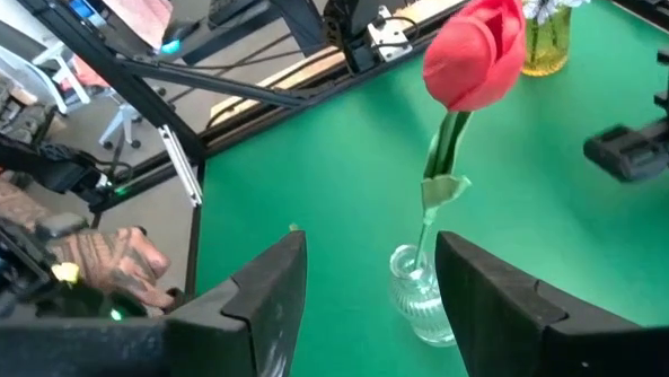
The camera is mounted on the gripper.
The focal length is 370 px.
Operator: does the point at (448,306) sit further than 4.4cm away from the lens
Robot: Yes.
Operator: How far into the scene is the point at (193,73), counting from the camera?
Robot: 60.7cm.
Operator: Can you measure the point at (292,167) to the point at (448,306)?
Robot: 53.3cm.
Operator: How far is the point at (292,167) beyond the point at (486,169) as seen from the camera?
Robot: 15.7cm.
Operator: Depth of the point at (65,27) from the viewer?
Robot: 51.3cm.
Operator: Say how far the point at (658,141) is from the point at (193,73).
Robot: 60.9cm.
